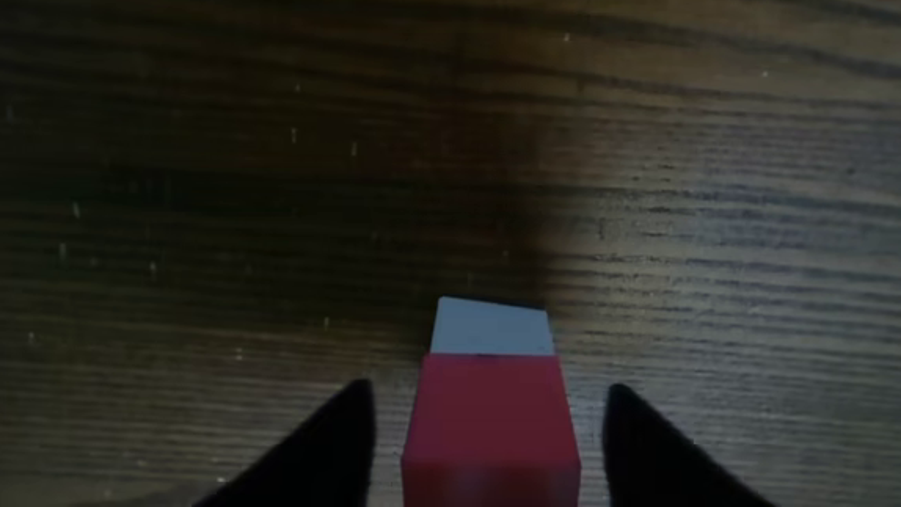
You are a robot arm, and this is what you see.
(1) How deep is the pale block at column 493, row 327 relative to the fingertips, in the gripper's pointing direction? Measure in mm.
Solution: 20
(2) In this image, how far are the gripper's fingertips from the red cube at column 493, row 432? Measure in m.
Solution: 0.020
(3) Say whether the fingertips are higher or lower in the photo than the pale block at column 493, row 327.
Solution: lower
